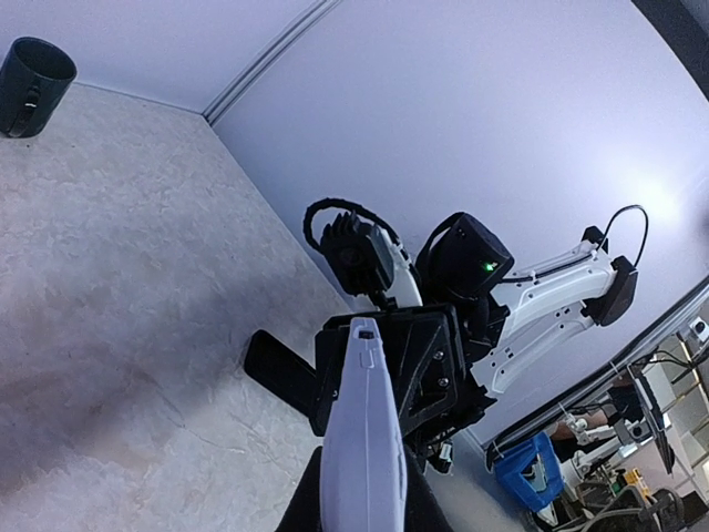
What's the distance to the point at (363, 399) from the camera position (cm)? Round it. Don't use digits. Eight centimetres.
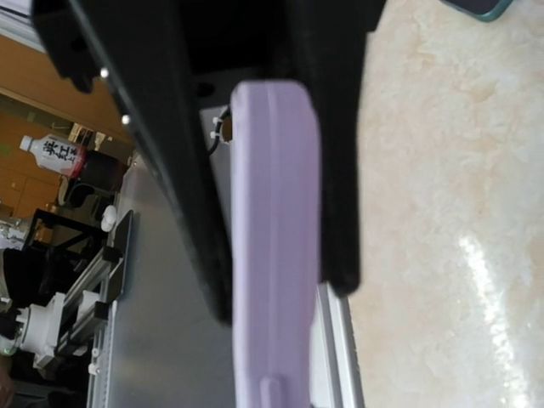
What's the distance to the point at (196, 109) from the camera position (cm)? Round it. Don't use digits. Eight centimetres.
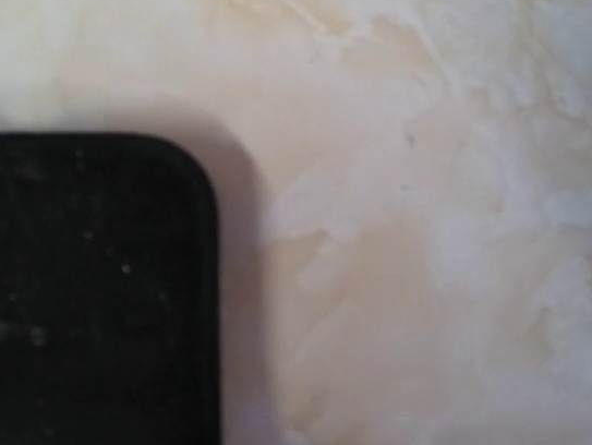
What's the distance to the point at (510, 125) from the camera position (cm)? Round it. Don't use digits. Eleven centimetres.
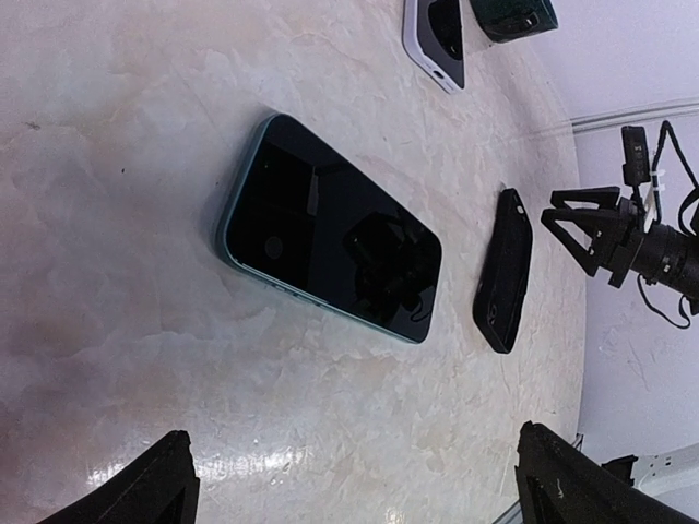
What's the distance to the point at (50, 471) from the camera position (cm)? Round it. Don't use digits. Nine centimetres.
